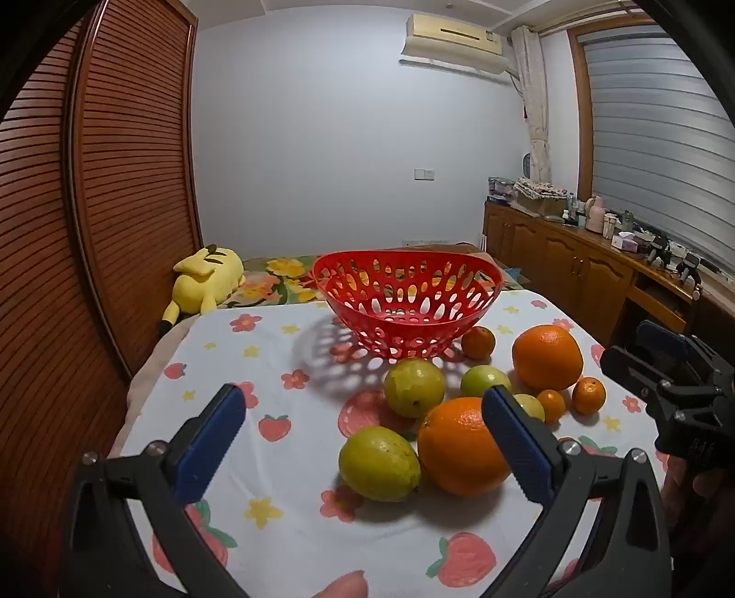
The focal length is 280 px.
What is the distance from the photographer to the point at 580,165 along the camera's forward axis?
4.695 ft

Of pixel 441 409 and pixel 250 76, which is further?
pixel 250 76

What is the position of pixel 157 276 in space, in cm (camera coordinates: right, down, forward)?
(-74.3, -10.5, 81.3)

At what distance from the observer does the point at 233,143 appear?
68.35 inches

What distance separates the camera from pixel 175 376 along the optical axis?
0.315 meters

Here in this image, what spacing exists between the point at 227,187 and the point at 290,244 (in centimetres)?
70.9

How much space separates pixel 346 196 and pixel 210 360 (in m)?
1.990

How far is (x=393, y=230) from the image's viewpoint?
2.300 m

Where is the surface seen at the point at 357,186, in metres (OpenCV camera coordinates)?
(-0.054, -0.930, 2.077)

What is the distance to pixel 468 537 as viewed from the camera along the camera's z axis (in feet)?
0.503

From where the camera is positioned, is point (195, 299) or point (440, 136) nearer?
point (195, 299)

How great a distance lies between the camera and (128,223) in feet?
2.035

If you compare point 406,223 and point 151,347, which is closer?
point 151,347

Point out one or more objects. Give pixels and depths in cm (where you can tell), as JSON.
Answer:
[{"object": "red perforated basket", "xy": [407, 295], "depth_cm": 47.0}, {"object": "wooden louvred wardrobe", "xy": [115, 184]}, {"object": "cluttered wooden sideboard", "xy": [597, 258], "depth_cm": 113.7}, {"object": "flowered cloth", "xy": [276, 460], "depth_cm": 22.4}, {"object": "yellow plush toy", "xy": [207, 276], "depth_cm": 92.2}]

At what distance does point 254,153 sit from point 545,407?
7.422 ft

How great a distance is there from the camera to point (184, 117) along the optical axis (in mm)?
849

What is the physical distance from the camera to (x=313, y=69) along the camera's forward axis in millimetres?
1553

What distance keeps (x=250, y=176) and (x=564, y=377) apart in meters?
2.250
